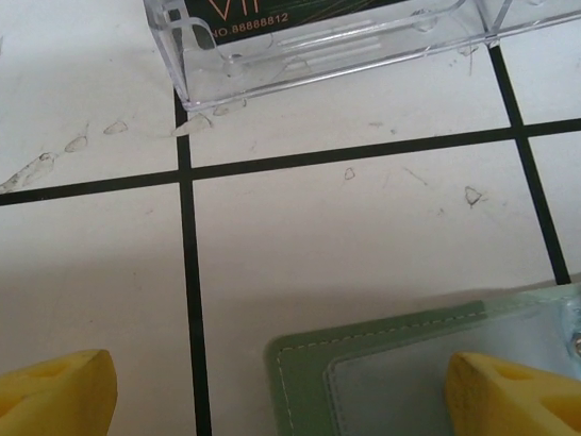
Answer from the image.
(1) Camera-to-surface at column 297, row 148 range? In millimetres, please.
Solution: Close to 126 mm.
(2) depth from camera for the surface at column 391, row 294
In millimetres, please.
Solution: Somewhere near 115 mm.
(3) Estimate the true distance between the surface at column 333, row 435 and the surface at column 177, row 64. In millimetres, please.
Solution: Around 116 mm.
